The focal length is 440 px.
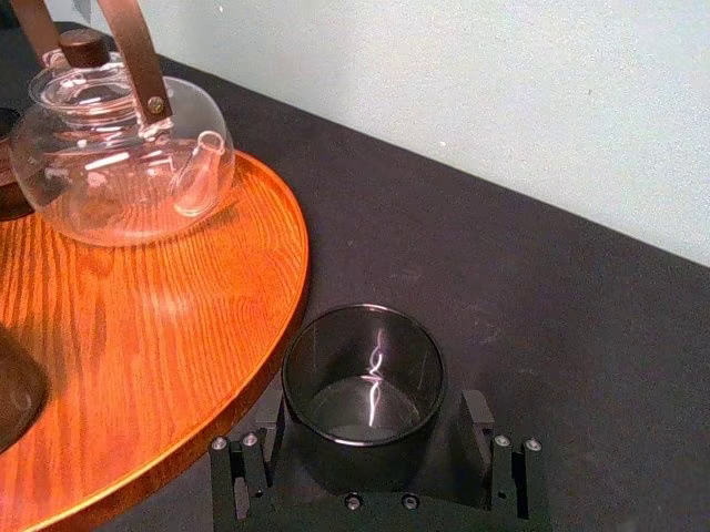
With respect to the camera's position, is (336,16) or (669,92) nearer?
(669,92)

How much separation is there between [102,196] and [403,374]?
21.0 cm

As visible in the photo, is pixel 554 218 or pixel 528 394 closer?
pixel 528 394

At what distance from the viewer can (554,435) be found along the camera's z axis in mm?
209

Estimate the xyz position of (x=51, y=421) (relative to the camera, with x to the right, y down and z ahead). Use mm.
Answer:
(-150, 73, 212)

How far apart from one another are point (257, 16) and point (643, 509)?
19.51 inches

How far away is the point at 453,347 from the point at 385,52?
26.2cm

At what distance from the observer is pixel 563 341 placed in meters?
0.248

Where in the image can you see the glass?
(364, 377)

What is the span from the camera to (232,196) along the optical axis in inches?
13.56

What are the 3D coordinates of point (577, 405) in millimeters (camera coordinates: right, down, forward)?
(111, 67, 220)

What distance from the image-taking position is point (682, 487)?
19.2 centimetres

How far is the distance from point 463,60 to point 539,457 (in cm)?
29.1

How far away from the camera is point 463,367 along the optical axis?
0.774ft

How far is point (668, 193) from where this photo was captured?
11.57 inches

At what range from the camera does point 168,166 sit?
0.880 feet

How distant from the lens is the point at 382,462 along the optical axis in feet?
0.557

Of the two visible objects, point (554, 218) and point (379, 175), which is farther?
point (379, 175)
